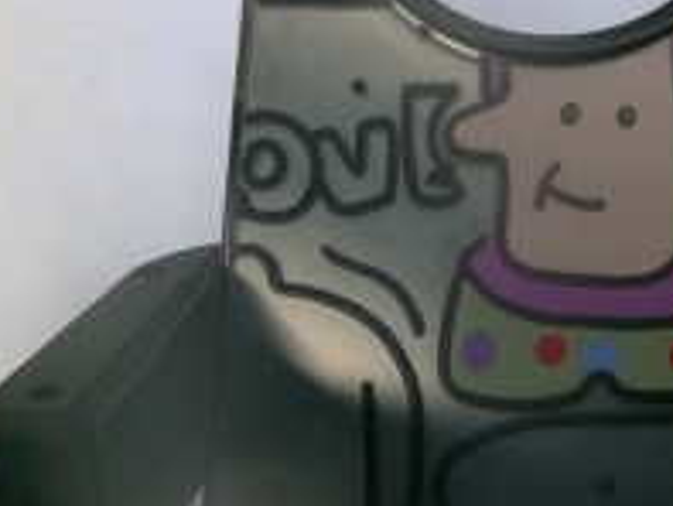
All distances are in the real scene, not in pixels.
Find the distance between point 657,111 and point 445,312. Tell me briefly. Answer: Just about 3.1 cm.
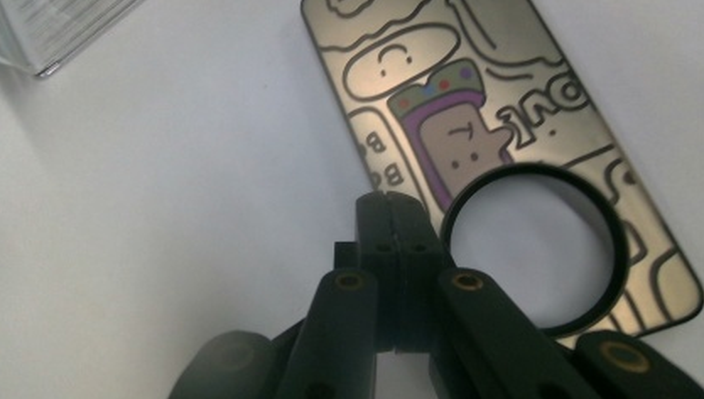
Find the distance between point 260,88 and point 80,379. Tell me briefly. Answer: Just about 15.2 cm.
